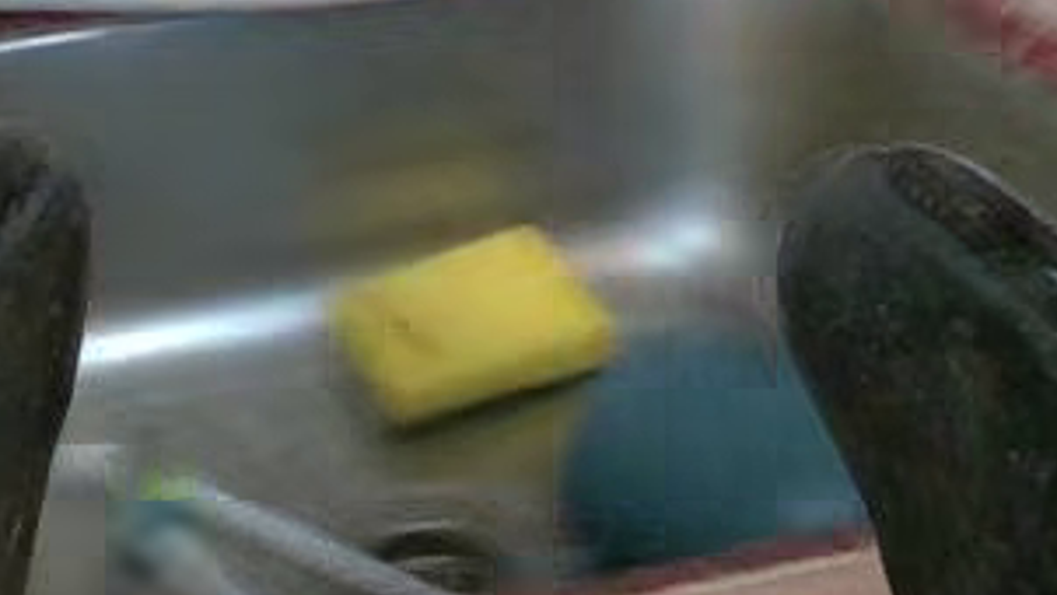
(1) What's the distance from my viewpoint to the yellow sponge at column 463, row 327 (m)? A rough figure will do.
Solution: It's 0.54 m away.
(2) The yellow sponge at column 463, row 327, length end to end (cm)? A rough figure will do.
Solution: About 10 cm.
